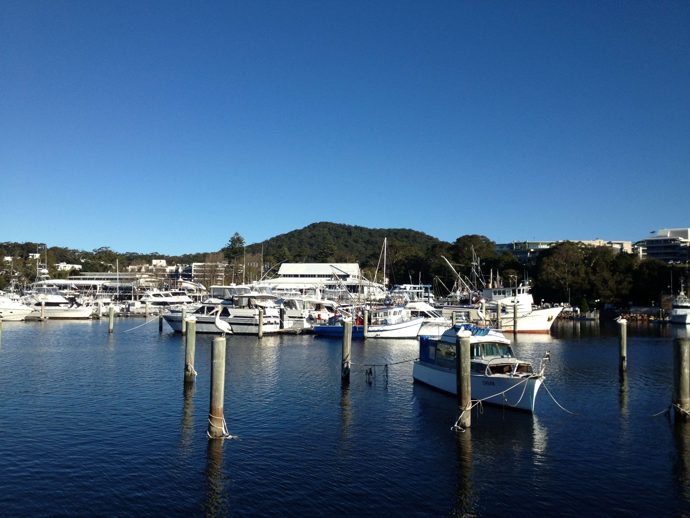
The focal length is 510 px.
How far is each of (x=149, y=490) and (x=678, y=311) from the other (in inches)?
3379

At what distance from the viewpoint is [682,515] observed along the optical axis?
12.7m

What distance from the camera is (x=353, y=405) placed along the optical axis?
23.3 metres

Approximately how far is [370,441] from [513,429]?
5776 millimetres

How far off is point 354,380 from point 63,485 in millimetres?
17167

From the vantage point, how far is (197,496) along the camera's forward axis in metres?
13.6

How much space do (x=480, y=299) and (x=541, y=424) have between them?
4935 cm

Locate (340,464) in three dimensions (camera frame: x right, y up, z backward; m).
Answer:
(-0.16, -6.48, -15.92)

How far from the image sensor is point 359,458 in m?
16.5

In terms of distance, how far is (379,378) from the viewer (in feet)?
98.1

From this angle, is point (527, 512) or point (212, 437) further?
point (212, 437)

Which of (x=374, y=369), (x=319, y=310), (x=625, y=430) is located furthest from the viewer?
(x=319, y=310)

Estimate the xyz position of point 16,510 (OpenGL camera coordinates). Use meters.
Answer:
(-8.22, -6.31, -12.68)

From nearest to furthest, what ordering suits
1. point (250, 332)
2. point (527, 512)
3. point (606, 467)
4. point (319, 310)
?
point (527, 512), point (606, 467), point (250, 332), point (319, 310)

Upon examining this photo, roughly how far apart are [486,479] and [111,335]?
46449mm

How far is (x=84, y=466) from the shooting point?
1553cm

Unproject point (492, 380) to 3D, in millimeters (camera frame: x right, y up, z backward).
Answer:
(6274, -5144, -21469)

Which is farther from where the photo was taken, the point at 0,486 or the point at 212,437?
the point at 212,437

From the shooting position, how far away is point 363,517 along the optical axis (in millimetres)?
12609

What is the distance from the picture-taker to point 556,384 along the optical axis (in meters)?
28.5

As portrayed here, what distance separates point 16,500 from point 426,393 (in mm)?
17989

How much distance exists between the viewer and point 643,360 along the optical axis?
37844 millimetres

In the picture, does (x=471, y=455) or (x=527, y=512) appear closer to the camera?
(x=527, y=512)
